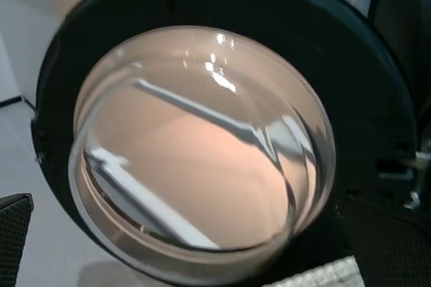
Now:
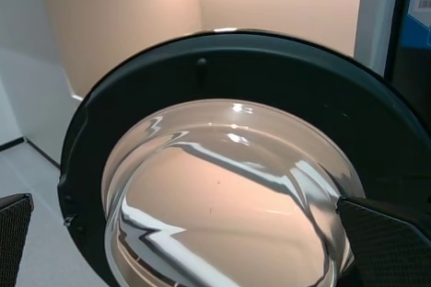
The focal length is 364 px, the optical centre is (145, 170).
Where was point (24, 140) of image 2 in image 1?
[21, 99]
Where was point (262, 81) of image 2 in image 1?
[233, 7]
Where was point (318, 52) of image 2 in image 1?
out of view
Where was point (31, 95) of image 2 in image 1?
[28, 49]
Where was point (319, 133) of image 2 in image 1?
[289, 68]
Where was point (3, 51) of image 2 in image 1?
[1, 3]
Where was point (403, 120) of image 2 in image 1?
[376, 57]
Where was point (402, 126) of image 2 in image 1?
[375, 63]
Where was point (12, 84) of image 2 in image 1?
[10, 38]
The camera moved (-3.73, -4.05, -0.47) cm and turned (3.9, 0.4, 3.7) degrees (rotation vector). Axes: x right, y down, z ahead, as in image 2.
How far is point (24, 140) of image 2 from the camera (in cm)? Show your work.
Match in image 1: (21, 99)
Lens distortion: small
Without the rotation = (21, 99) rotated by (-3.9, -0.4, -3.7) degrees = (16, 132)
Shift in x = 16 - 24 = -8 px, too small to triangulate
Depth by eye ≈ 170.1 cm
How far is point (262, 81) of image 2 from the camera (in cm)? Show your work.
Match in image 1: (233, 7)
Lens distortion: small
Without the rotation = (233, 7) rotated by (-3.9, -0.4, -3.7) degrees = (218, 31)
Shift in y = 31 - 81 = -50 px
Pixels from centre = 31 - 170 = -139 px
Depth = (focal length * move down - pixels from centre * move ahead) / shift = (364 * (-4.05) - (-139) * (-0.47)) / (-50) = (-1474.2 - 65.33) / (-50) = -1539.53 / (-50) = 30.8 cm
